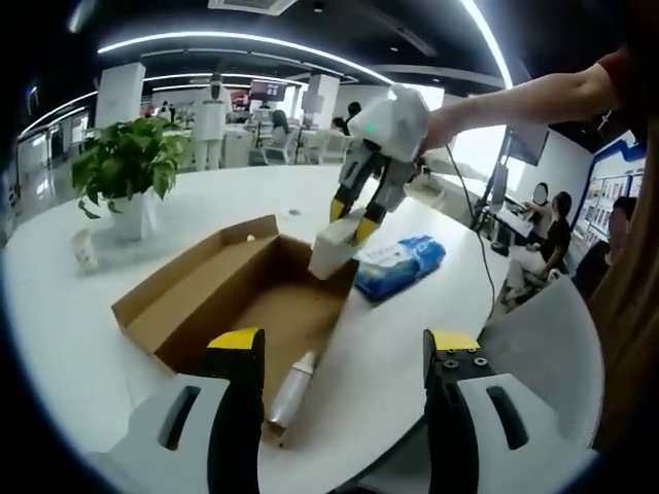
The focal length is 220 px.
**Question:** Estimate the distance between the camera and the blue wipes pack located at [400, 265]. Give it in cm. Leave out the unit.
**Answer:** 41.3

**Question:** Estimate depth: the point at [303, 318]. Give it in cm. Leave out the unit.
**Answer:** 33.3

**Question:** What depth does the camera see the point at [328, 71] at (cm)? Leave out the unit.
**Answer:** 485.3

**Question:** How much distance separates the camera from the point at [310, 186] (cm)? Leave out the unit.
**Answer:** 90.7

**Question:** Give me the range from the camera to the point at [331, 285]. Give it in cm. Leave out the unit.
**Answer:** 38.4

